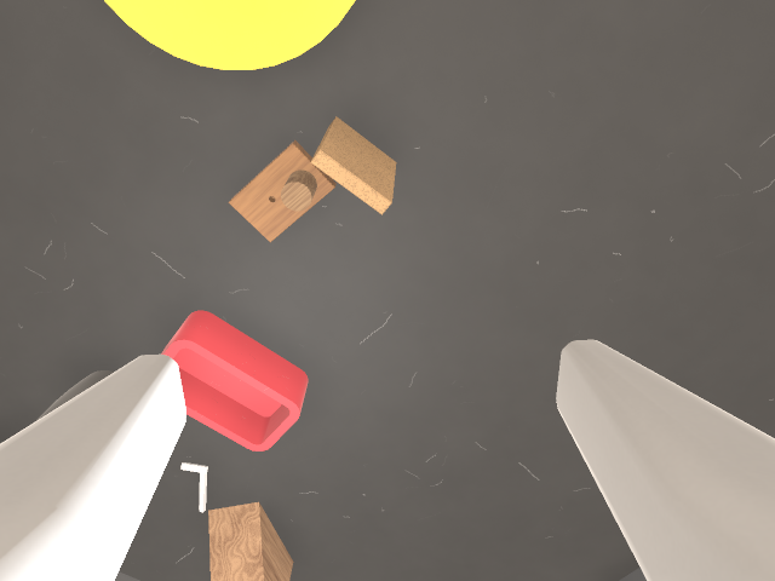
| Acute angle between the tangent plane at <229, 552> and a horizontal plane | 50° |
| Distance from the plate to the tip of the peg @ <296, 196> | 2.4 centimeters |
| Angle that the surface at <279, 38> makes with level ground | 19° |
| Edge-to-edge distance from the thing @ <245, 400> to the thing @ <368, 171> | 18.8 centimeters |
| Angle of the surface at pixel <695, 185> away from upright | 90° |
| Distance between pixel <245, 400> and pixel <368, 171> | 26.4 centimeters |
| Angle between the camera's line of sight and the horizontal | 60° |
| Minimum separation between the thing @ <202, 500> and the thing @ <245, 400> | 9.0 centimeters |
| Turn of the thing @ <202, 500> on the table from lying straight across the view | 80° |
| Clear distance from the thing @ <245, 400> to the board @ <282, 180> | 9.1 centimeters |
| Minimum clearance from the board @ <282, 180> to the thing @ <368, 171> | 2.4 centimeters |
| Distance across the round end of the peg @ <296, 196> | 2.1 centimeters |
